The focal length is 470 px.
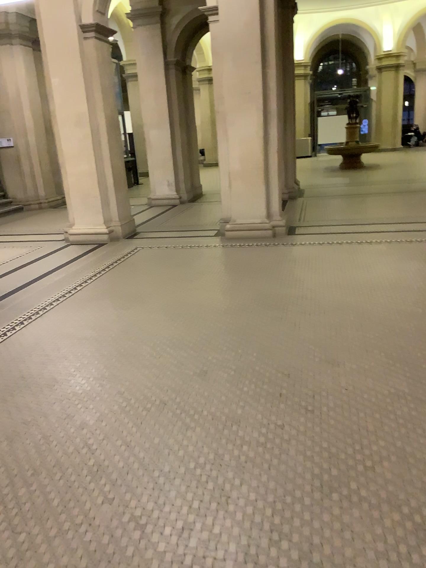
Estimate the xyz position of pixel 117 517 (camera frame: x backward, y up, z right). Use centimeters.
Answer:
(-198, -101, -40)

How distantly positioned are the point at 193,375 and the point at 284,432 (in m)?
0.84

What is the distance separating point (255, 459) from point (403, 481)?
67cm

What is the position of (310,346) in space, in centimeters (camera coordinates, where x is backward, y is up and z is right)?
(-342, -50, 72)

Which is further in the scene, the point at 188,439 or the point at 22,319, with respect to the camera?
the point at 22,319

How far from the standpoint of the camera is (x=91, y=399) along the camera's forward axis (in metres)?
2.91

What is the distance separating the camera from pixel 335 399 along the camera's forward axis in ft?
8.94

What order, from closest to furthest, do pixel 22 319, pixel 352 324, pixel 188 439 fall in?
pixel 188 439 < pixel 352 324 < pixel 22 319

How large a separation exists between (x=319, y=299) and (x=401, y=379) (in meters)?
1.51

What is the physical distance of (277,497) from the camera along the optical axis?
2037 millimetres

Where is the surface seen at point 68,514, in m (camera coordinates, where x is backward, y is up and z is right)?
(-2.02, -1.02, -0.61)

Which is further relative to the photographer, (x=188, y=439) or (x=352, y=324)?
(x=352, y=324)

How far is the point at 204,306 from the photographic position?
14.3 feet

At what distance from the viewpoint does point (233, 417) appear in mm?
2631

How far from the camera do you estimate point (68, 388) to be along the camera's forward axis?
3.07m

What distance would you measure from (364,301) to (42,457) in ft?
9.57

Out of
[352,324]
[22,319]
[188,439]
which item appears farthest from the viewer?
[22,319]

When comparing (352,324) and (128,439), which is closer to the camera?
(128,439)

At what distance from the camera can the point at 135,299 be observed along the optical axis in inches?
183

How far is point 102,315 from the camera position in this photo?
14.2ft

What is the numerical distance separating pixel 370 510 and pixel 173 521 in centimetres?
81

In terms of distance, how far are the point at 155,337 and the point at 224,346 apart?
590 millimetres

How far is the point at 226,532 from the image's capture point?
1874 millimetres
